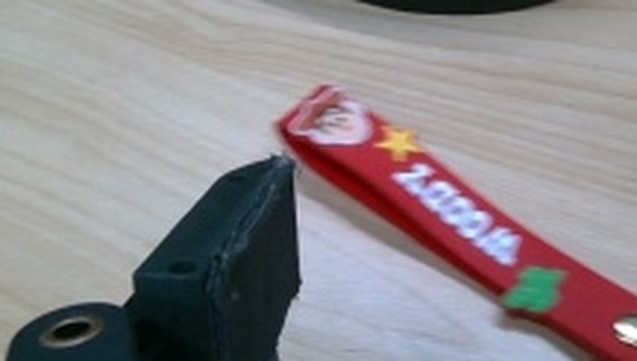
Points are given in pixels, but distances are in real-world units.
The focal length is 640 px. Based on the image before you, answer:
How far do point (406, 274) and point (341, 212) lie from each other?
2.3 cm

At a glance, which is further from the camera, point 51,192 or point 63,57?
point 63,57

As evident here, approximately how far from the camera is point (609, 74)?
17.9cm

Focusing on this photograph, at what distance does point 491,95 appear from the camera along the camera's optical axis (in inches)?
7.02

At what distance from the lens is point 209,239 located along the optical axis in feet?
0.262

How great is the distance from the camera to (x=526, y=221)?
0.151 meters

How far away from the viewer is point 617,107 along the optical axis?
171 millimetres

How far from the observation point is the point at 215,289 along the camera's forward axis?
2.84 inches

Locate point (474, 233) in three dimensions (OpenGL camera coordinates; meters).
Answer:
(0.036, -0.012, -0.142)

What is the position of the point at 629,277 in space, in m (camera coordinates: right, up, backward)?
(0.072, -0.023, -0.138)

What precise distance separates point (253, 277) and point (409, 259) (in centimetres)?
7.0

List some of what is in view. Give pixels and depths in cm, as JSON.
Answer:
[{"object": "red key strap", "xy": [471, 230], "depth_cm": 14.2}]

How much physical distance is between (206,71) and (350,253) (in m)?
0.076

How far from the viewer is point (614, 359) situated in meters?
0.121

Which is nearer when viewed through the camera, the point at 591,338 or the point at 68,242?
the point at 591,338

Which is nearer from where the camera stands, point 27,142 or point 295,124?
point 295,124

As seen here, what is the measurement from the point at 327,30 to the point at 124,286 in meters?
0.097

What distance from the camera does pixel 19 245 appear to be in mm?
161
